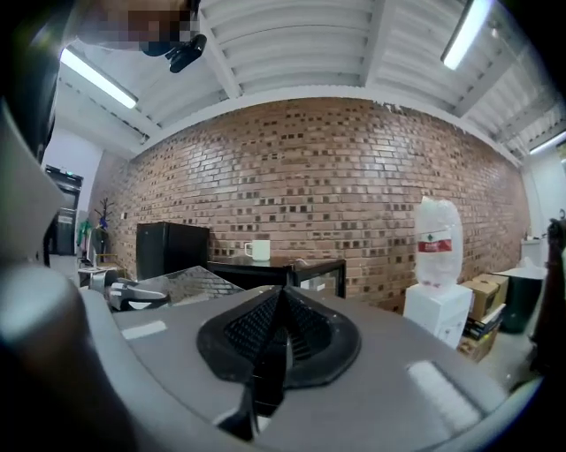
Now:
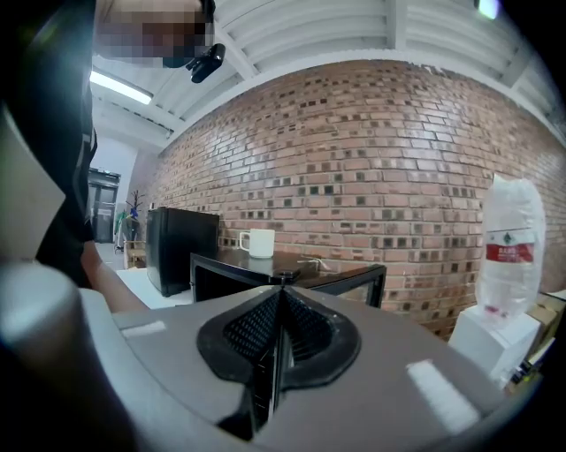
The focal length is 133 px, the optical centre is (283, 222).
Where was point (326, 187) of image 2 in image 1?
[301, 207]
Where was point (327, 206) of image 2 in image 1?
[303, 220]
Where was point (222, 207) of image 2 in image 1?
[211, 221]
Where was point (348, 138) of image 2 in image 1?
[317, 169]
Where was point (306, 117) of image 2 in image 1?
[286, 149]
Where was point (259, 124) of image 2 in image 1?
[245, 148]
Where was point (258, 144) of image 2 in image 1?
[245, 167]
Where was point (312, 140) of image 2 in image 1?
[290, 169]
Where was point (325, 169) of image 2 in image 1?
[300, 193]
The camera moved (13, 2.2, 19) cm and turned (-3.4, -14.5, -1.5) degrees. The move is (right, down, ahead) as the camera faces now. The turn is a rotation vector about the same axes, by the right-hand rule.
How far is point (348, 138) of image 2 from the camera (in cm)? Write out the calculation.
In image 1: (317, 169)
Lens distortion: too large to triangulate
Depth by eye ≈ 58.6 cm
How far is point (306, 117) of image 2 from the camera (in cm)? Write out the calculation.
In image 1: (286, 149)
Lens distortion: too large to triangulate
Depth by eye ≈ 68.7 cm
